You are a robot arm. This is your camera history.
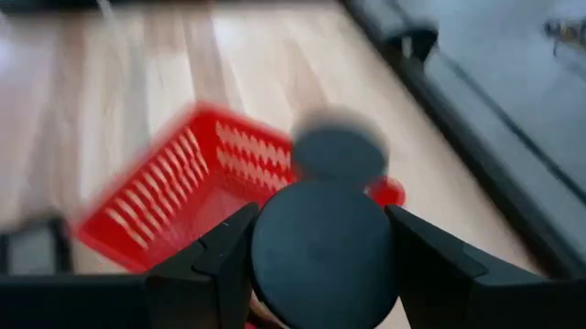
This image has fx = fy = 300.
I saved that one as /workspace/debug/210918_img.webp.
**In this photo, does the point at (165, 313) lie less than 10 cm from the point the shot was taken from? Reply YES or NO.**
YES

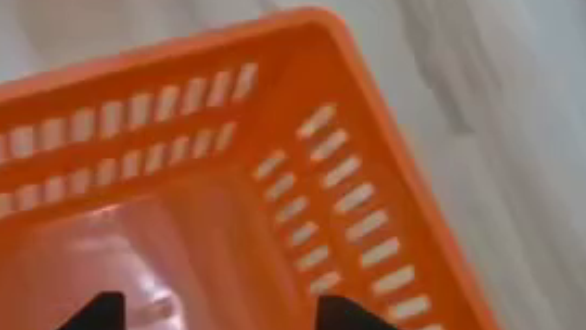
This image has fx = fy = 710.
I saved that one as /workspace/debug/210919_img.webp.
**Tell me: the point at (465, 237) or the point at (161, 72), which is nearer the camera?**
the point at (161, 72)

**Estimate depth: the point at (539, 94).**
26.1 cm

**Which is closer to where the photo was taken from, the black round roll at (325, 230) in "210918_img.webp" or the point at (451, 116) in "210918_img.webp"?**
the black round roll at (325, 230) in "210918_img.webp"

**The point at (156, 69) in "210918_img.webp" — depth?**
31.4 cm

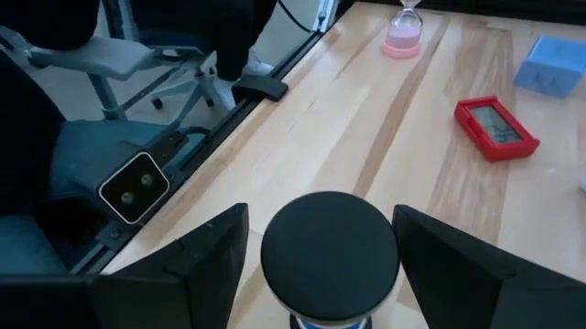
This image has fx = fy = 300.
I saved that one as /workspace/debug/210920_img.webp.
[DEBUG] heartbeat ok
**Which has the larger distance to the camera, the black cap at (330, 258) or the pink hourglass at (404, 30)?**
the pink hourglass

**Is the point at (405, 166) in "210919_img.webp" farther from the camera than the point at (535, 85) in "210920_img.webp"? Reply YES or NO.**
NO

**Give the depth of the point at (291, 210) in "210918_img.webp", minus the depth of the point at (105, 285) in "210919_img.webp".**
-9.5 cm

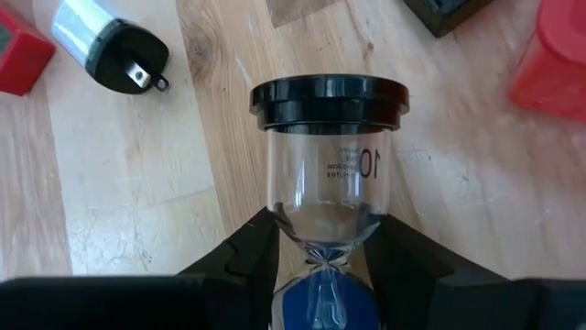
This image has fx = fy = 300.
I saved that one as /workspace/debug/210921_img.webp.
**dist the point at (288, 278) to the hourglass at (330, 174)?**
5.8 cm

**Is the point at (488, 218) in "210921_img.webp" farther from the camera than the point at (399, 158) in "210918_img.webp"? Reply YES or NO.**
NO

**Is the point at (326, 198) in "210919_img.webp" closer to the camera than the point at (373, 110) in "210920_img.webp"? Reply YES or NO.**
YES

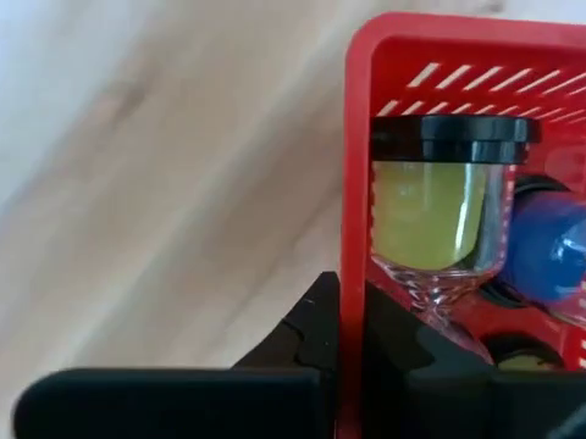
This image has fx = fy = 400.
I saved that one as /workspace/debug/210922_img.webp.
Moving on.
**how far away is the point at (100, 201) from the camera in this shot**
12.6 cm

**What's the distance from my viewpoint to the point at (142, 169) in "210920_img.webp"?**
21.3 cm

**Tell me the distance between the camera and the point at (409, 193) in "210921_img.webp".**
10.9 cm

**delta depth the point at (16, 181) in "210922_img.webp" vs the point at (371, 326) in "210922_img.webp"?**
4.8 cm

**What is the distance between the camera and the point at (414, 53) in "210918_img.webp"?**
36.4 cm

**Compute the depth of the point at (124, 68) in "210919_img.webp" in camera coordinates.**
14.5 cm

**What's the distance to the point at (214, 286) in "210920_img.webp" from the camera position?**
7.4 cm

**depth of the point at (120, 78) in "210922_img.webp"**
12.1 cm

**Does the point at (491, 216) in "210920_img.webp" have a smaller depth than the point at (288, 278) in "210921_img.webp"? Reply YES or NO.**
NO

